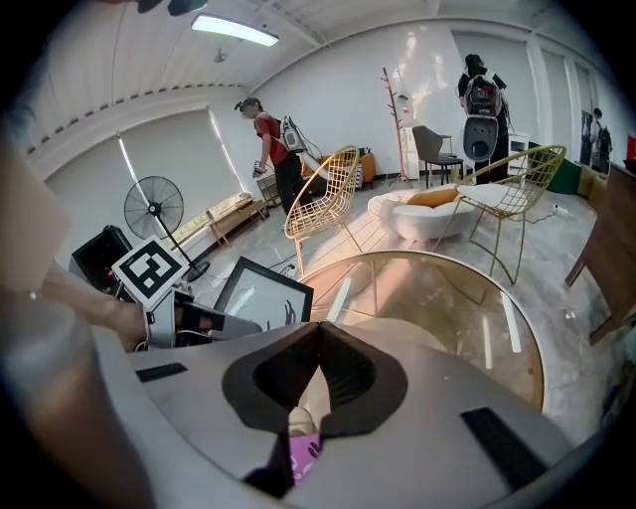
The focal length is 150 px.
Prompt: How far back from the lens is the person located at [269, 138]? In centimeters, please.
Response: 128

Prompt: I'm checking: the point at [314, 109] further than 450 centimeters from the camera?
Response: No

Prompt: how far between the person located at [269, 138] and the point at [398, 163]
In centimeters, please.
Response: 219

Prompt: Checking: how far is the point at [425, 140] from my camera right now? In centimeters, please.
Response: 118

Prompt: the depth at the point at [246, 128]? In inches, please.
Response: 105

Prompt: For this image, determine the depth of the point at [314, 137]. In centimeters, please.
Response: 266

